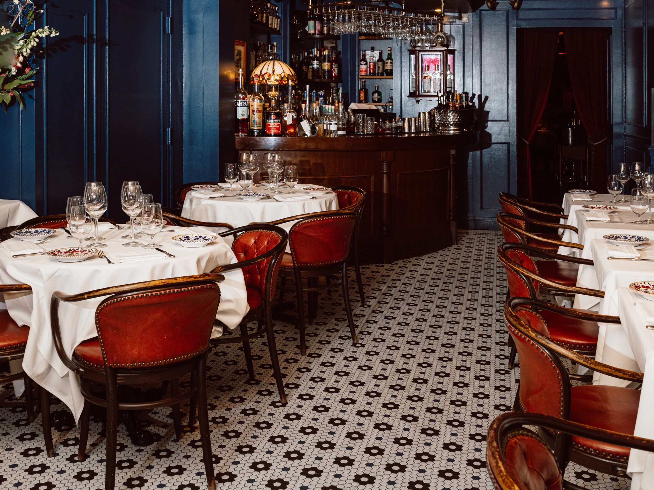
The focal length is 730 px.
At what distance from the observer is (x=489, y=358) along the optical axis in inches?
188

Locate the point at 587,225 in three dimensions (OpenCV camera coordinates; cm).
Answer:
(153, -11, 430)

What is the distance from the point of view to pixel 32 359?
312cm

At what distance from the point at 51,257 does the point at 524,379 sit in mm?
2052

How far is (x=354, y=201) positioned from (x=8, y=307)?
10.8 feet

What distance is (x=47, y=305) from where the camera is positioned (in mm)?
3089

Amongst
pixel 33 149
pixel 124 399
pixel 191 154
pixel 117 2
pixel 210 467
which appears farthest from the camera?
pixel 191 154

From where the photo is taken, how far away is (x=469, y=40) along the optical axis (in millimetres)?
9807

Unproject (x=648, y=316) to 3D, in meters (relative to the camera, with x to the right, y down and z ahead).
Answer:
(1.05, 0.23, 2.40)

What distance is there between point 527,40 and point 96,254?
824cm

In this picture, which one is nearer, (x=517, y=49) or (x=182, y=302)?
(x=182, y=302)

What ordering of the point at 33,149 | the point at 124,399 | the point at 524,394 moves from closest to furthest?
the point at 524,394, the point at 124,399, the point at 33,149

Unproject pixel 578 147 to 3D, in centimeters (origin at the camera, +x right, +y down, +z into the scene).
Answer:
(411, -159, 1190)

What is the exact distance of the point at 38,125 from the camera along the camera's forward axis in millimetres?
4949

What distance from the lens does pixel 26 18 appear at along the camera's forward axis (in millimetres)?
4728

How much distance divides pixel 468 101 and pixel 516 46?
105cm

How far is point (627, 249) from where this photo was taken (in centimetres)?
346

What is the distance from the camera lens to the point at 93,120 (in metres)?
5.60

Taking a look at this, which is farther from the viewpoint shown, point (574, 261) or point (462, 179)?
point (462, 179)

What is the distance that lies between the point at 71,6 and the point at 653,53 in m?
6.16

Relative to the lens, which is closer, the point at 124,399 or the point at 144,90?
the point at 124,399

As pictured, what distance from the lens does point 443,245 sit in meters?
8.58

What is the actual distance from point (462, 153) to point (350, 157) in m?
2.62
